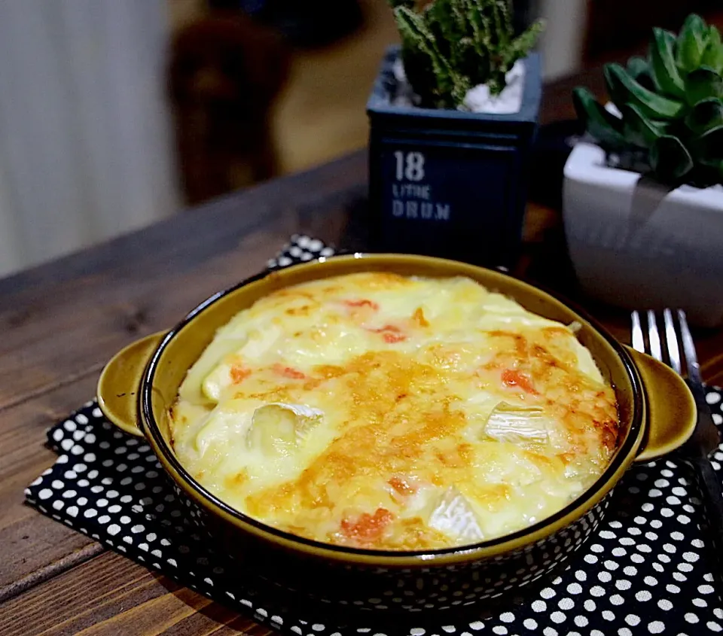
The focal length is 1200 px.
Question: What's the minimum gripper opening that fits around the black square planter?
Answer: 7.8 centimeters

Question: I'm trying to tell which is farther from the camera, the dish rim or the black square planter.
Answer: Probably the black square planter.

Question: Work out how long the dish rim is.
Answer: About 16.1 centimeters.

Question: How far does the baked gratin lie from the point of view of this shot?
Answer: 44.0 centimeters.

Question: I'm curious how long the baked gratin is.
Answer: 16.2 centimeters or so.

